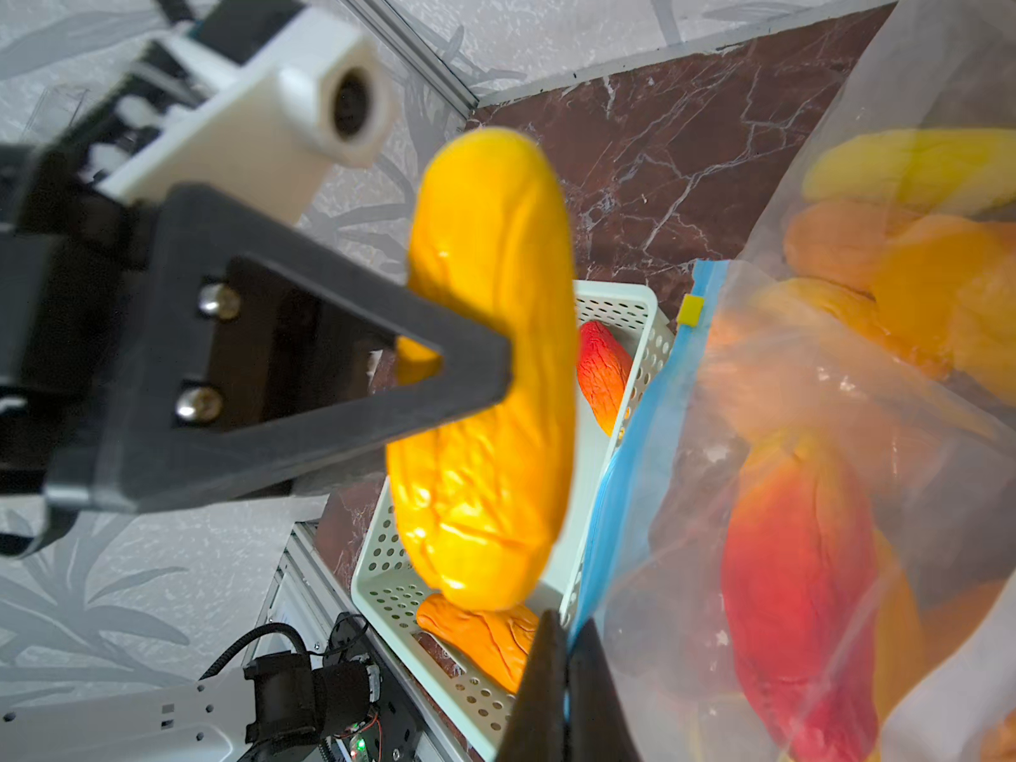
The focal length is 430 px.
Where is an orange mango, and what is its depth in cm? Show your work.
Position in the image: (603, 366)
Edges: (600, 425), (606, 327)
Size in pixels = sqrt((606 - 600)^2 + (425 - 327)^2) = 98 px
True size: about 8.5 cm
Distance from the camera = focal length * true size / size in pixels = 430 * 8.5 / 98 = 37.3 cm
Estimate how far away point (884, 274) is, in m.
0.228
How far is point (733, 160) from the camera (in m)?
0.397
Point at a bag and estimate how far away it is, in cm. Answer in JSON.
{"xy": [980, 194], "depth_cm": 25.3}
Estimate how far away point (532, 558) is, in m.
0.108
